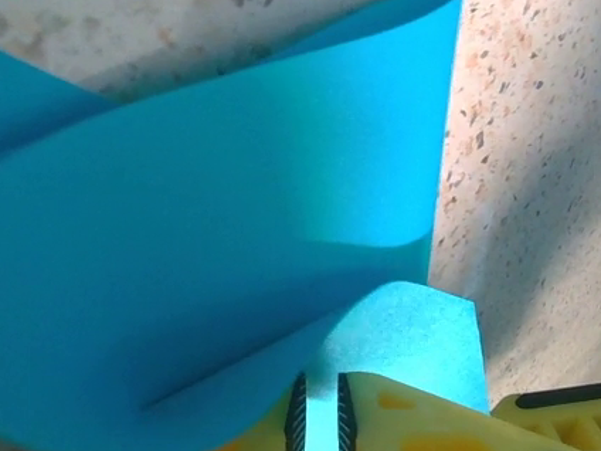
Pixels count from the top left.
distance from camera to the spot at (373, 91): 77 mm
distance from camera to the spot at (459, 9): 88 mm
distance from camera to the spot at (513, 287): 188 mm
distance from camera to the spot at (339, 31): 71 mm
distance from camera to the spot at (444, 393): 116 mm
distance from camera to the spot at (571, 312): 281 mm
